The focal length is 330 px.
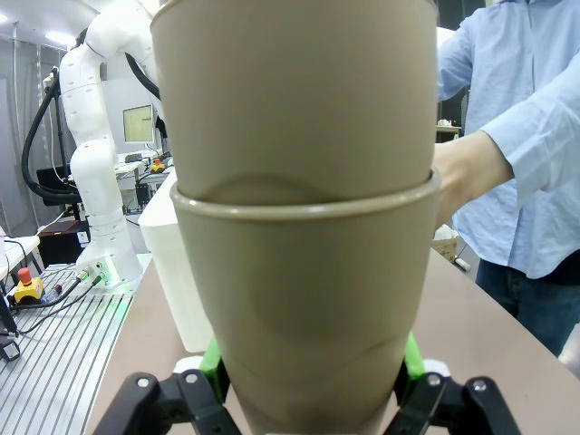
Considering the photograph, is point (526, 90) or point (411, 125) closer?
point (411, 125)

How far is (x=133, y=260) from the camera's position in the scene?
85.2cm

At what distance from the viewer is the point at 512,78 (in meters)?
0.456

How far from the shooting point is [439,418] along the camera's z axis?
8.5cm

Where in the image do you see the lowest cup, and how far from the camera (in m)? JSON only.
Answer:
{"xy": [304, 308], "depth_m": 0.066}

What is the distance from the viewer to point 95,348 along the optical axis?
0.583 metres

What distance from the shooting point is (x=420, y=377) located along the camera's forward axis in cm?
9.1

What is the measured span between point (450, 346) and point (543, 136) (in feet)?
0.960

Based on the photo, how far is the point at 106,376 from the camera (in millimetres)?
351

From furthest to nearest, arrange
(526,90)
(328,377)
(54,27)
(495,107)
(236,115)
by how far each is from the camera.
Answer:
(54,27) → (495,107) → (526,90) → (328,377) → (236,115)

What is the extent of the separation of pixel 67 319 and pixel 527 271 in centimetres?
103.3

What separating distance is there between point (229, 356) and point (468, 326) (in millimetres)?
454

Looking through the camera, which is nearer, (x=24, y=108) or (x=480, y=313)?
(x=480, y=313)

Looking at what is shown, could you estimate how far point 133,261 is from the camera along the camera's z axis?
85.2 cm

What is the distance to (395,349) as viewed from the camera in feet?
0.271

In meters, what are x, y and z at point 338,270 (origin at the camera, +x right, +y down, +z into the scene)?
(0.009, 0.008, 0.062)

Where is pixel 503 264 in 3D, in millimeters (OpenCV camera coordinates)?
(422, 73, 548)

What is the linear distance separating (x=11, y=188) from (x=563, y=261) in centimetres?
467.7
